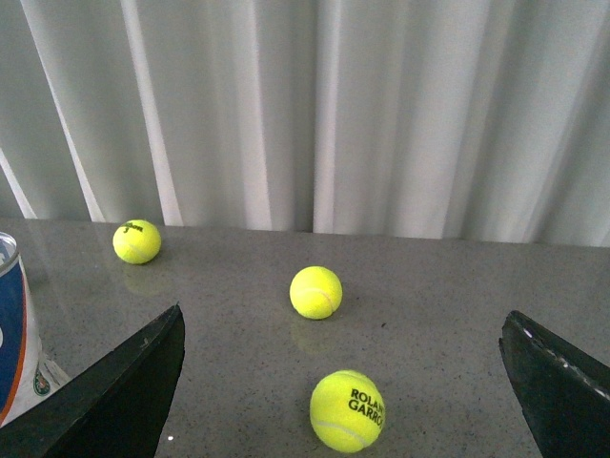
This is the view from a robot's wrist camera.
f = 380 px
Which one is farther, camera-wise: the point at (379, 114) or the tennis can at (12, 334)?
the point at (379, 114)

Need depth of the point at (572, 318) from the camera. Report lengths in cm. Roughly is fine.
50 centimeters

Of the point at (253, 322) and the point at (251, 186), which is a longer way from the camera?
the point at (251, 186)

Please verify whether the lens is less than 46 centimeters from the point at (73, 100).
nope

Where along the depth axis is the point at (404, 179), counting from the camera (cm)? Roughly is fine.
65 centimeters

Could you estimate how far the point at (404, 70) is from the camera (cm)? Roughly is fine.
56 centimeters

